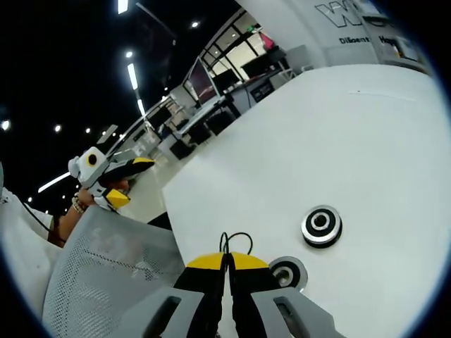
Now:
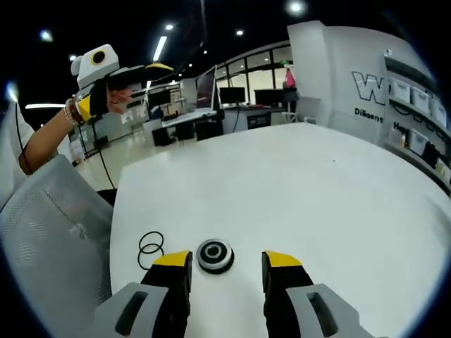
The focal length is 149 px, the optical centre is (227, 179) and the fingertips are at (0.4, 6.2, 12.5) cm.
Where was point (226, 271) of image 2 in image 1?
[338, 239]
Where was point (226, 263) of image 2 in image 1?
[337, 231]
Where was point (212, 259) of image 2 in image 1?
[322, 231]
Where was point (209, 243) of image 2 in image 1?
[313, 213]
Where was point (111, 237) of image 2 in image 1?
[184, 260]
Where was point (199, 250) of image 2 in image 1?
[304, 224]
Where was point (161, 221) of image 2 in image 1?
[232, 219]
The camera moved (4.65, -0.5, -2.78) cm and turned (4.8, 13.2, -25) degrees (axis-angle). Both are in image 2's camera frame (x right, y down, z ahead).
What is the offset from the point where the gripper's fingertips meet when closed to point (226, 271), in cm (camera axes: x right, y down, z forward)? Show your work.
Match in image 1: (338, 239)
Lens distortion: too large to triangulate
Estimated depth ~ 15.2 cm
Right of the camera ~ -0.1 cm
Down from the camera ~ 10.9 cm
Offset = (right, down, depth) - fingertips = (-0.1, 10.9, 15.2) - (0.4, 6.2, 12.5) = (-0.5, 4.7, 2.7) cm
Between the fingers? no
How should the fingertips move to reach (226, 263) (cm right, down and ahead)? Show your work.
Match in image 1: (337, 231)
Lens distortion: too large to triangulate
Estimated depth ~ 14.6 cm
Right of the camera ~ -0.1 cm
Down from the camera ~ 9.4 cm
Offset = (right, down, depth) - fingertips = (-0.1, 9.4, 14.6) - (0.4, 6.2, 12.5) = (-0.5, 3.2, 2.1) cm
Between the fingers? no
